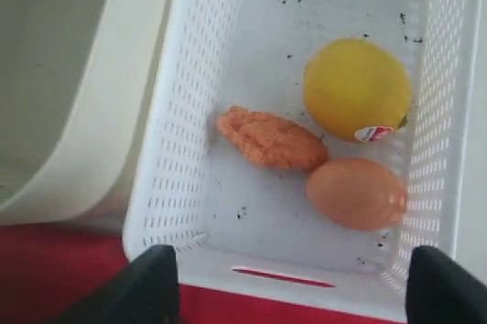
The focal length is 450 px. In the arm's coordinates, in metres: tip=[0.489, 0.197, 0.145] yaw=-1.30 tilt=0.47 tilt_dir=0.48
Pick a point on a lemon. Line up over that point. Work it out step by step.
Lemon: at (357, 88)
Where the gripper would land: (314, 231)
Gap right in the image ≈ 0.024 m
Gap up in the image ≈ 0.082 m
Image right, in the arm's axes = (cos(yaw), sin(yaw)) = (cos(-1.30), sin(-1.30)) = (0.267, -0.964)
Image up, in the arm's axes = (-sin(yaw), cos(yaw)) = (0.964, 0.267)
Move = gap right × image right + gap up × image up = 0.024 × (0.267, -0.964) + 0.082 × (0.964, 0.267) = (0.085, -0.001) m
Goal = tip + move = (0.489, 0.197) + (0.085, -0.001) = (0.574, 0.196) m
Length of the move = √(0.085² + (-0.001)²) = 0.085 m
Lined up already (within 0.02 m)? 0.085 ≥ 0.02, so no
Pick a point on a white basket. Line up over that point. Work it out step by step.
White basket: at (439, 134)
Where the gripper would land: (314, 231)
Gap right in the image ≈ 0.064 m
Gap up in the image ≈ 0.055 m
Image right, in the arm's axes = (cos(yaw), sin(yaw)) = (cos(-1.30), sin(-1.30)) = (0.267, -0.964)
Image up, in the arm's axes = (-sin(yaw), cos(yaw)) = (0.964, 0.267)
Move = gap right × image right + gap up × image up = 0.064 × (0.267, -0.964) + 0.055 × (0.964, 0.267) = (0.070, -0.047) m
Goal = tip + move = (0.489, 0.197) + (0.070, -0.047) = (0.559, 0.150) m
Length of the move = √(0.070² + (-0.047)²) = 0.084 m
Lined up already (within 0.02 m)? 0.084 ≥ 0.02, so no
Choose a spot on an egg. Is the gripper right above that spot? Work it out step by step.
Egg: at (356, 192)
Where the gripper would land: (314, 231)
Gap right in the image ≈ 0.024 m
Gap up in the image ≈ 0.024 m
Image right, in the arm's axes = (cos(yaw), sin(yaw)) = (cos(-1.30), sin(-1.30)) = (0.267, -0.964)
Image up, in the arm's axes = (-sin(yaw), cos(yaw)) = (0.964, 0.267)
Move = gap right × image right + gap up × image up = 0.024 × (0.267, -0.964) + 0.024 × (0.964, 0.267) = (0.030, -0.017) m
Goal = tip + move = (0.489, 0.197) + (0.030, -0.017) = (0.519, 0.180) m
Length of the move = √(0.030² + (-0.017)²) = 0.034 m
Lined up (within 0.02 m)? 0.034 ≥ 0.02, so no
